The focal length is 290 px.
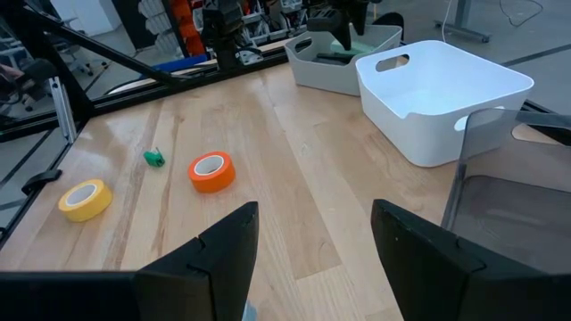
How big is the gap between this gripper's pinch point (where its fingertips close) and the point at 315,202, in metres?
0.24

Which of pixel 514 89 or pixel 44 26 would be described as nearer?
pixel 514 89

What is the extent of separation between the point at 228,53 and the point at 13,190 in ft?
7.93

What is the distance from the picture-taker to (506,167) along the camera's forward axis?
0.31m

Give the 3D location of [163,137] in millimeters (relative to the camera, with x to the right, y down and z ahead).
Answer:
(-230, -44, 542)

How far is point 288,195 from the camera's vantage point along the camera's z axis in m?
0.36

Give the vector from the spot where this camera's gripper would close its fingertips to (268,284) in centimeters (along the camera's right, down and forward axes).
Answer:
(-2.6, 9.9, 16.4)

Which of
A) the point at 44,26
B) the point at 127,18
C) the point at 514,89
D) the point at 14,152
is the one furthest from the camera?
the point at 127,18

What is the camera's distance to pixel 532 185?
29.9 cm

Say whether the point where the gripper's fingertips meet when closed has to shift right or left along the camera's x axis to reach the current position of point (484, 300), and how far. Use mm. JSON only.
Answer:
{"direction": "right", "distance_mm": 27}

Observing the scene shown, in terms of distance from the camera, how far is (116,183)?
455mm

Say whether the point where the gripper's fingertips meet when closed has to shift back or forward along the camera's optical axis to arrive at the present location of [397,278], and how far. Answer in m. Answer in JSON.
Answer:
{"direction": "back", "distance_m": 0.023}

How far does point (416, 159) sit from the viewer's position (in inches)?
13.79

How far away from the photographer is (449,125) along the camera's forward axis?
0.30 meters

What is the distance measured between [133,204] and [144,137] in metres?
0.19

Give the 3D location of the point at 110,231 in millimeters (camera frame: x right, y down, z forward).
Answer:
(-229, 91, 372)

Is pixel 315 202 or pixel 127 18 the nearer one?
pixel 315 202

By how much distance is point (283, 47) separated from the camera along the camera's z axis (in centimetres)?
75.4

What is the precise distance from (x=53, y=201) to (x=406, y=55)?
2.022 ft

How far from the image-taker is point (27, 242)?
0.39 meters

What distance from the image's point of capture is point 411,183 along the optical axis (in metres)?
0.34

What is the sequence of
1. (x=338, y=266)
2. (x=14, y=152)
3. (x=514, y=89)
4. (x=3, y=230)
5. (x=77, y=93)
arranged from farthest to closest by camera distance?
(x=14, y=152) > (x=77, y=93) > (x=3, y=230) > (x=514, y=89) > (x=338, y=266)

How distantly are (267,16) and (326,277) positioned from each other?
7.329ft

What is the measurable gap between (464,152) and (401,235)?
254 mm

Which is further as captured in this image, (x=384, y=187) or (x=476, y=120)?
(x=384, y=187)

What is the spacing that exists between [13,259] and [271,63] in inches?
23.36

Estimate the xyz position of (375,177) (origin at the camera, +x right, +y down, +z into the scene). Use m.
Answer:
(0.110, 0.021, 0.355)
